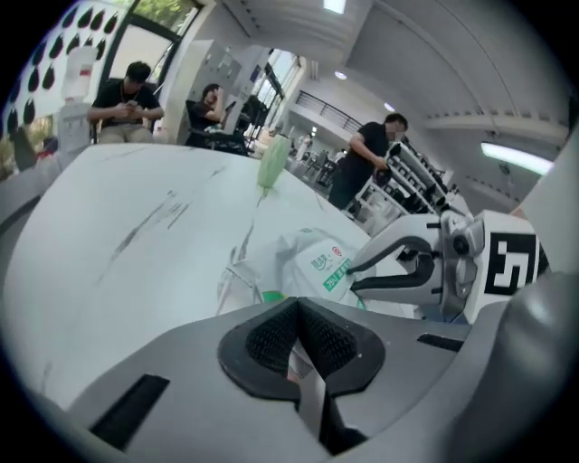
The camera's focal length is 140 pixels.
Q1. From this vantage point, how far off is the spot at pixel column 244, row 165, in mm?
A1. 394 mm

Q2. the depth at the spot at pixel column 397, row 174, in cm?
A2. 197.8 cm

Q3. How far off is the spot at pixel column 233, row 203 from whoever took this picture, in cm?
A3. 21.4 cm

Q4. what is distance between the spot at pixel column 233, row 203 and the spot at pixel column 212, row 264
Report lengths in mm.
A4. 124 mm

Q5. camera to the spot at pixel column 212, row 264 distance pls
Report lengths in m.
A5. 0.119 m

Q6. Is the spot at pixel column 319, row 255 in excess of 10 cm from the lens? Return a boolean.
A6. true

